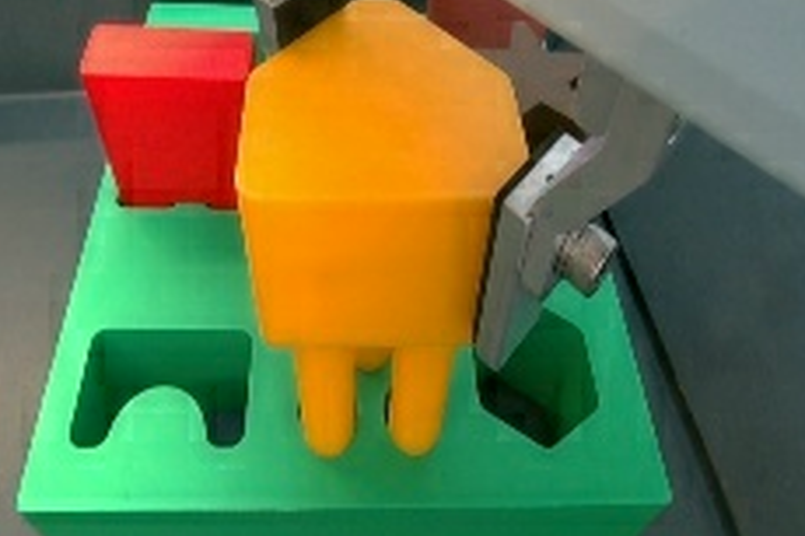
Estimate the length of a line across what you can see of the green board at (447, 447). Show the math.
Physical span ~ 23.0 cm
Opposite edges: (54, 363), (667, 495)
Apparent span = sqrt((667 - 54)**2 + (495 - 363)**2) = 627 px
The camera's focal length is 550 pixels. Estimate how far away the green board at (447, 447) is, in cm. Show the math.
Distance from the camera = focal length * physical span / apparent span = 550 * 23.0 / 627 = 20.2 cm
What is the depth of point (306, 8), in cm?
13.1
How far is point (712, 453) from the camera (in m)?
0.252
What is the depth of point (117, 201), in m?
0.242
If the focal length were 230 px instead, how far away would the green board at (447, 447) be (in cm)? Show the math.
Distance from the camera = focal length * physical span / apparent span = 230 * 23.0 / 627 = 8.4 cm
